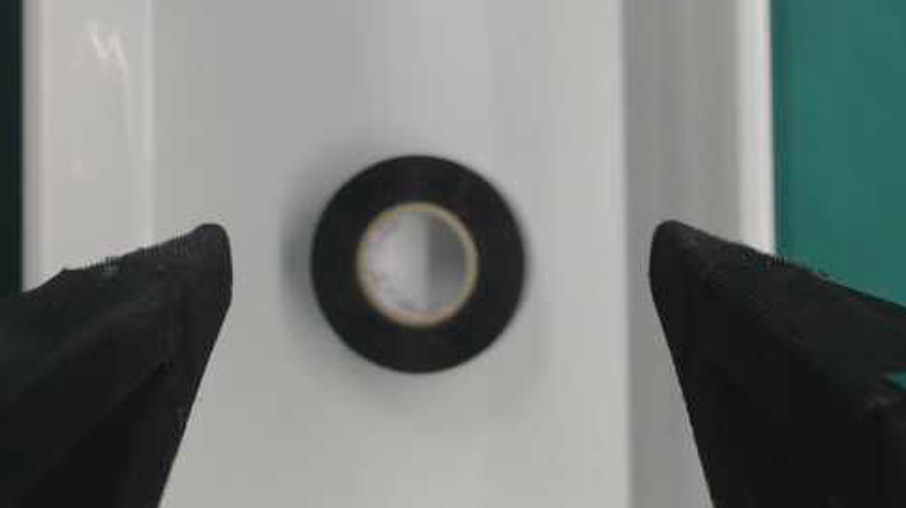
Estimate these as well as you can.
Work out how far the tape is from the camera's viewpoint. Give it in inches. Return JSON.
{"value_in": 14.8}

Can you tell whether the tape is broader than 1.1in? Return JSON.
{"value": true}

